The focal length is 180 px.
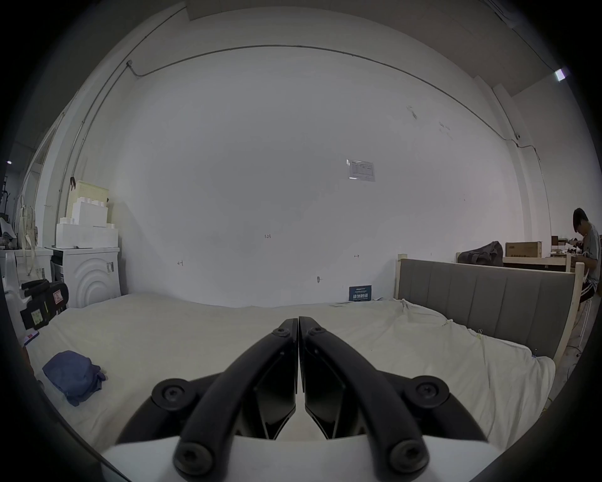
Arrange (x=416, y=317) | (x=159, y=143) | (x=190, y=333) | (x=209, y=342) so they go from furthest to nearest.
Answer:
(x=159, y=143), (x=416, y=317), (x=190, y=333), (x=209, y=342)

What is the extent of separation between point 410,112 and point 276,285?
207.6cm

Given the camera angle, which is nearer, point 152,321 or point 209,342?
point 209,342

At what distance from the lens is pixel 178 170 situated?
107.2 cm

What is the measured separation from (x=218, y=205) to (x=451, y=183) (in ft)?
6.973

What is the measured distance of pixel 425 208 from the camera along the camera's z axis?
1279 mm

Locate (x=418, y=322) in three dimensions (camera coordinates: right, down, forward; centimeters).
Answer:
(56.1, 38.6, 68.0)

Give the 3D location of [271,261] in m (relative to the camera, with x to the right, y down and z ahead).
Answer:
(-0.190, 0.131, 1.139)

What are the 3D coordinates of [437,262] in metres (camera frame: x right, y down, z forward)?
(0.744, 0.114, 0.782)

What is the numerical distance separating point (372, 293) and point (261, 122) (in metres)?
1.529

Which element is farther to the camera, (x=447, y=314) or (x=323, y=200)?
(x=323, y=200)

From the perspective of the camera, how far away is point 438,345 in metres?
0.469

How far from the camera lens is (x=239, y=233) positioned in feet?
3.679

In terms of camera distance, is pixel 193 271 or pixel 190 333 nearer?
pixel 190 333

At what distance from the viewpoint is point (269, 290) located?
113.1 cm

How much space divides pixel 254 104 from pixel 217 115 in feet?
1.034

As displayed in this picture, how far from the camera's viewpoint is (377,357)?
0.494m

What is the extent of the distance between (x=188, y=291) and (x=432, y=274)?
5.092 feet

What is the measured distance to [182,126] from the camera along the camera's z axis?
42.15 inches

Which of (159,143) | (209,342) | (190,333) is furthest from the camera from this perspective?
(159,143)

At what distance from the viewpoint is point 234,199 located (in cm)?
112.1

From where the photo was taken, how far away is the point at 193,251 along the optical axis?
1.084 meters

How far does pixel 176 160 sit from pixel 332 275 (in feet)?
4.800
